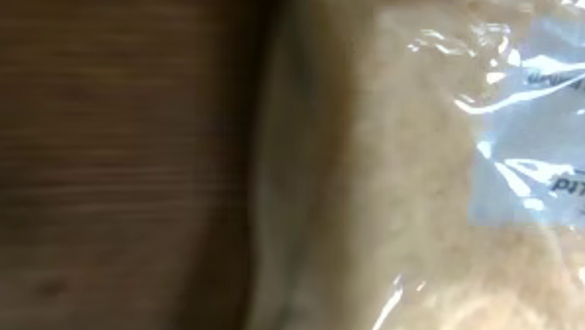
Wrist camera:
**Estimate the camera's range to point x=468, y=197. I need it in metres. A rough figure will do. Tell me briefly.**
0.11 m or so.

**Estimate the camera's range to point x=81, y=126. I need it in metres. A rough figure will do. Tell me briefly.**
0.10 m or so.

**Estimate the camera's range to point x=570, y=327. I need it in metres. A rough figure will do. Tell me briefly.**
0.14 m or so.

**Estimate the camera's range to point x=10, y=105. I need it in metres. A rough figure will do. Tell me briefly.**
0.10 m or so.

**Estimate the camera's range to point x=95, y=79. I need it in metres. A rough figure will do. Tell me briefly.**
0.10 m or so.

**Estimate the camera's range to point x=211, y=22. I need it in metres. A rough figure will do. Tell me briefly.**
0.10 m or so.

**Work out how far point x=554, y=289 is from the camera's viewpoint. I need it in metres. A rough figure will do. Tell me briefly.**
I'd say 0.13 m.

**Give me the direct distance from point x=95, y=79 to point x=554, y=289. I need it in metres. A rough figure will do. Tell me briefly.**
~0.09 m

